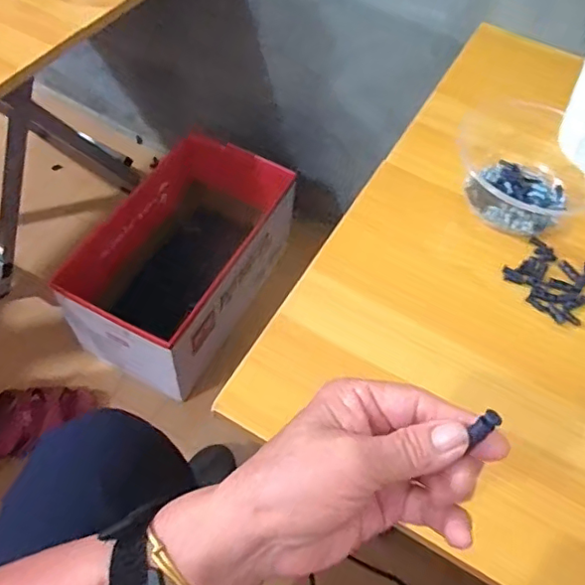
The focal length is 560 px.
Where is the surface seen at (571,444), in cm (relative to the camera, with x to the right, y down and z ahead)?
(20.5, 11.1, 41.4)

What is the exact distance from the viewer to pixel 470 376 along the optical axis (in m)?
0.451

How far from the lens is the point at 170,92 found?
3.978 feet

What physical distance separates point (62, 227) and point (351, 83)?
25.09 inches

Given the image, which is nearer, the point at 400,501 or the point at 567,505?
the point at 400,501

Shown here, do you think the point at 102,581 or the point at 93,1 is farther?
the point at 93,1

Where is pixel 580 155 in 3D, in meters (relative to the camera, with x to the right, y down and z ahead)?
(0.294, -0.140, 0.566)

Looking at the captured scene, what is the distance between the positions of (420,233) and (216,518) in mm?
329

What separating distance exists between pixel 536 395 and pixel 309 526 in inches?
10.90

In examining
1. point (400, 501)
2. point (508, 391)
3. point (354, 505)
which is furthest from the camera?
point (508, 391)

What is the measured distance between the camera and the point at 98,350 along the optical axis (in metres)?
0.950

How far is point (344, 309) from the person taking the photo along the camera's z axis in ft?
1.506

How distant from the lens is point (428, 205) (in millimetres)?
507

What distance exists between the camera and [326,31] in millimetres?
828

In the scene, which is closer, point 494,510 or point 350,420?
point 350,420

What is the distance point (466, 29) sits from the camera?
0.711 metres

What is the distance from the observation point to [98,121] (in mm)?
1195

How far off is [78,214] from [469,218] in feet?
2.841

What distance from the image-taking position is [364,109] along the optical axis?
3.089ft

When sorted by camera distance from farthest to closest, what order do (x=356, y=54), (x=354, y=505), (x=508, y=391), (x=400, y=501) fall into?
(x=356, y=54)
(x=508, y=391)
(x=400, y=501)
(x=354, y=505)

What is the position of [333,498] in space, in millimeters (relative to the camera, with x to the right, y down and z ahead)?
(16, 82, 227)

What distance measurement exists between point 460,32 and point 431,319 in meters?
0.451

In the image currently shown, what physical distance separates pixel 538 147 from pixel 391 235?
8.50 inches
